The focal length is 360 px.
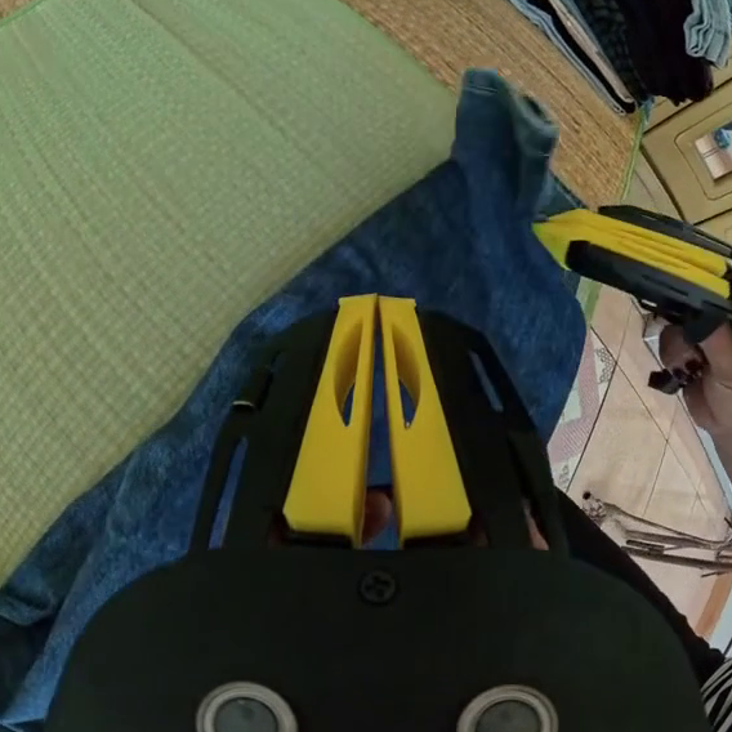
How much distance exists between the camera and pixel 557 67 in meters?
0.54

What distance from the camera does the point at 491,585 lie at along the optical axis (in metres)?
0.05

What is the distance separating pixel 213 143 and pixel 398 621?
0.37 m

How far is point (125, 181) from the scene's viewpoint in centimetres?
25.4

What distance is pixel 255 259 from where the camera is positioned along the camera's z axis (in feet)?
0.97

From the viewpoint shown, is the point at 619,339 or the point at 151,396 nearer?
the point at 151,396

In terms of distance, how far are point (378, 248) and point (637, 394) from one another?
1947mm

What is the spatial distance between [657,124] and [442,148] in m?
1.24

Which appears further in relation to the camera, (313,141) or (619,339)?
(619,339)

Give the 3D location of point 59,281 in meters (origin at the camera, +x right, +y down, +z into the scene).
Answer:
(-0.253, -0.059, 0.231)

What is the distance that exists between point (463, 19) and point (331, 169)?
1.625ft

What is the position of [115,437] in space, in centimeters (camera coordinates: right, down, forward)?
(-19.2, 6.0, 24.1)

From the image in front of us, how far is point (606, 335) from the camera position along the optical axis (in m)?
1.52

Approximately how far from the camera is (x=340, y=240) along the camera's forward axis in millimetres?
307

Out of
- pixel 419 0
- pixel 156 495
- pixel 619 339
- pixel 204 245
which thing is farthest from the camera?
pixel 619 339

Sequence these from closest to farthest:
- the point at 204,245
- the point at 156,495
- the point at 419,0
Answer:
the point at 156,495
the point at 204,245
the point at 419,0

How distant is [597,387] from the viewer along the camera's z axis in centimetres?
148.2

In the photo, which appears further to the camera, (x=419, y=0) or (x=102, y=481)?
(x=419, y=0)

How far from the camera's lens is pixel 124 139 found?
0.25 meters

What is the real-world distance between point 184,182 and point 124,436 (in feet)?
0.72

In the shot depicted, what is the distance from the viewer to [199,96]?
280mm

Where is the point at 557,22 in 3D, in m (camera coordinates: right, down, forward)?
(0.451, -0.787, 0.521)

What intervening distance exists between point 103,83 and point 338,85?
0.884 feet
